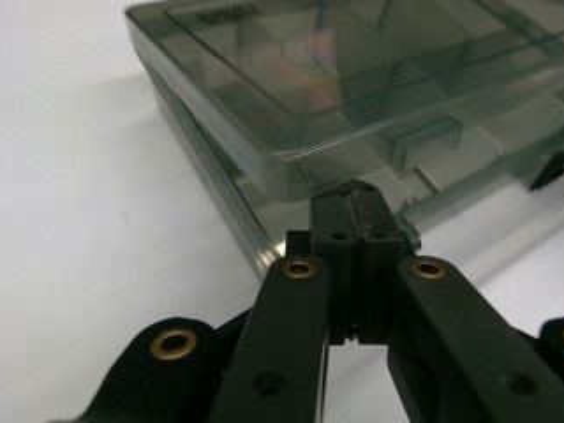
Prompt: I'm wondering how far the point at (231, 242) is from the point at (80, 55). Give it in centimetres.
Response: 14.4 cm

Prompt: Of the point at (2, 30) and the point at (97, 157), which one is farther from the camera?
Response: the point at (2, 30)

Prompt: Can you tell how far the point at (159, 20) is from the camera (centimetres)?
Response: 16.7 cm

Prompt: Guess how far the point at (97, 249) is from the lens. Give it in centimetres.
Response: 15.3 cm

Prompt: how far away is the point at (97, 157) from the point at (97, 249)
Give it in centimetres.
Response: 4.7 cm

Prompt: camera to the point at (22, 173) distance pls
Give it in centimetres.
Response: 17.0 cm

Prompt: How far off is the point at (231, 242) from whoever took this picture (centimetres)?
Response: 15.8 cm

